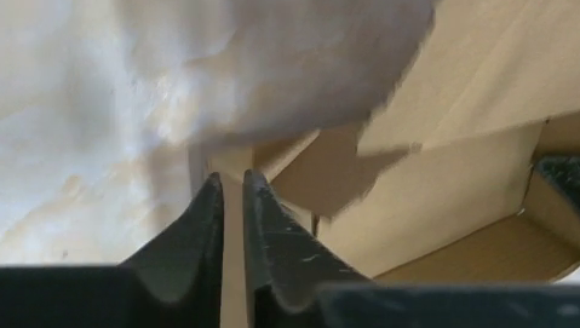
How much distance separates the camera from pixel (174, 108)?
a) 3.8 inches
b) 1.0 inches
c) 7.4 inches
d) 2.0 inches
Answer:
c)
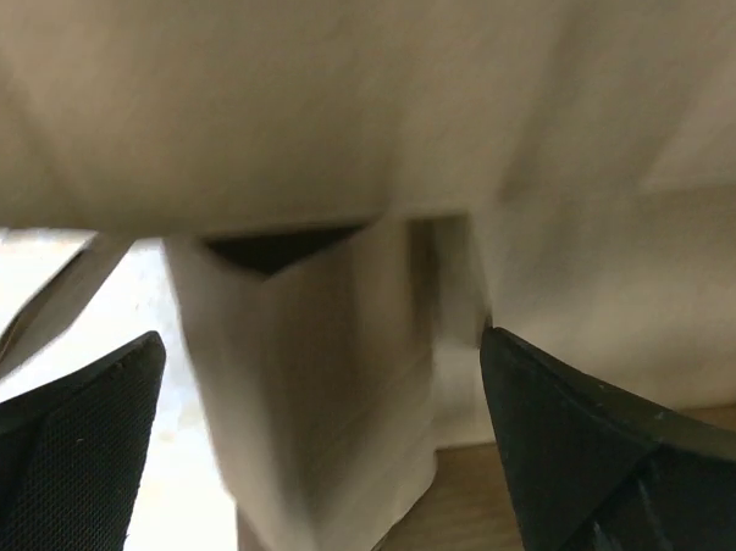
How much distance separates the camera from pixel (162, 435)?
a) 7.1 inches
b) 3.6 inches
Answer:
a)
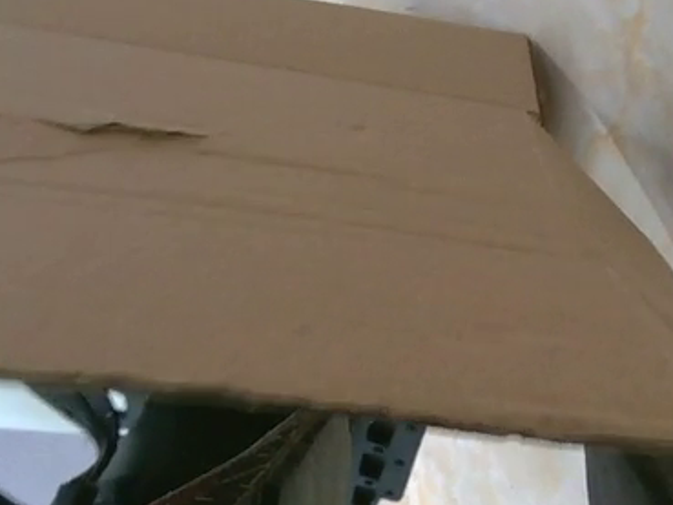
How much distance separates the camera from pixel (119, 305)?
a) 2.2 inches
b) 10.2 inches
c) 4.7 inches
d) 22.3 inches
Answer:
c)
